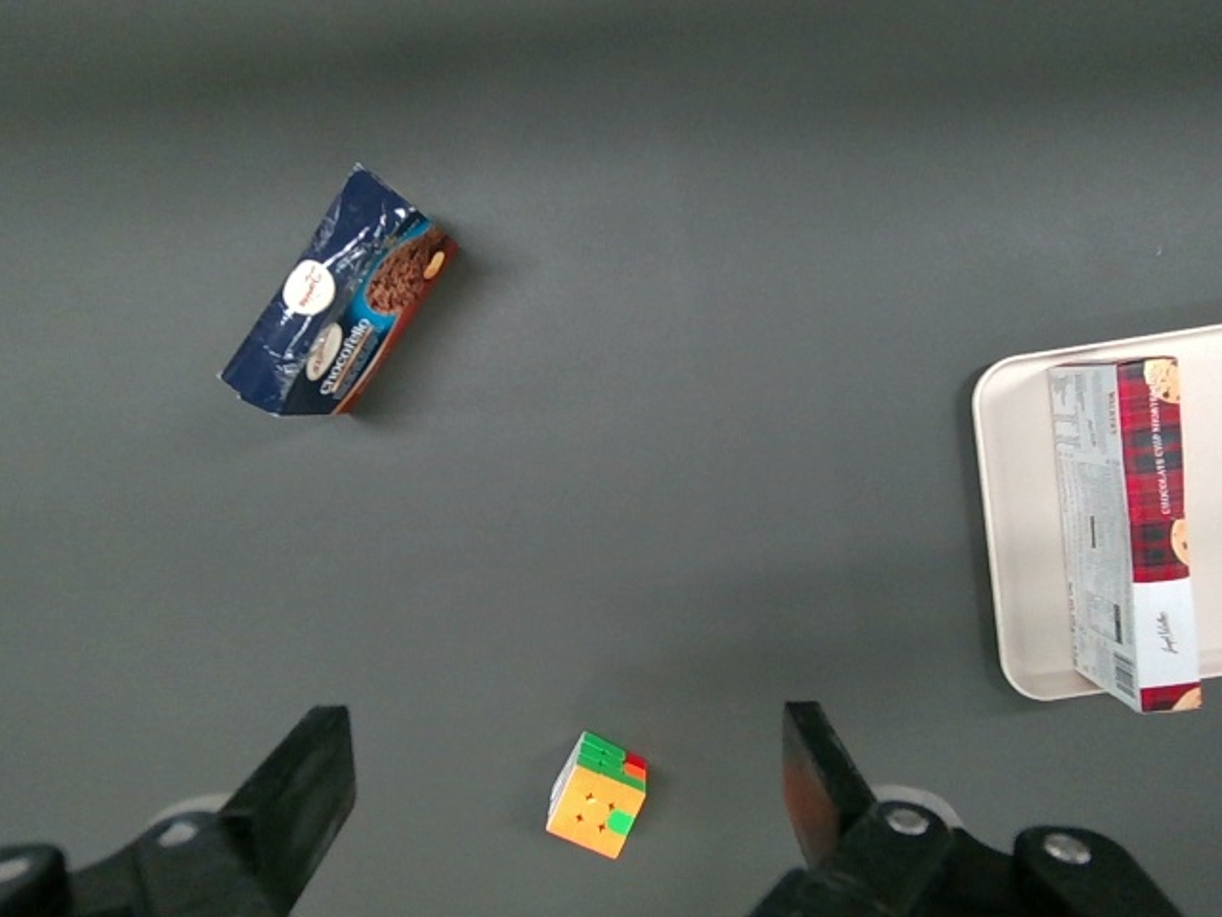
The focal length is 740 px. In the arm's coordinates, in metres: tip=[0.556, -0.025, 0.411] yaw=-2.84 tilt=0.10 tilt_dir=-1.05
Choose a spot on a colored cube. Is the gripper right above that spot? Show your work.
Colored cube: at (598, 797)
Spot straight below the gripper: (609, 501)
Offset right in the picture ≈ -0.009 m
Offset up in the picture ≈ -0.204 m
Picture right, in the arm's axes = (cos(yaw), sin(yaw)) = (cos(-2.84), sin(-2.84)) = (-0.955, -0.297)
Picture up, in the arm's axes = (-sin(yaw), cos(yaw)) = (0.297, -0.955)
Move = offset right * picture right + offset up * picture up = -0.009 * (-0.955, -0.297) + (-0.204) * (0.297, -0.955) = (-0.052, 0.197) m
Goal = tip + move = (0.556, -0.025) + (-0.052, 0.197) = (0.504, 0.172) m
Distance to move = sqrt((-0.052)^2 + 0.197^2) = 0.204 m
Lined up (within 0.02 m)? 0.204 >= 0.02, so no
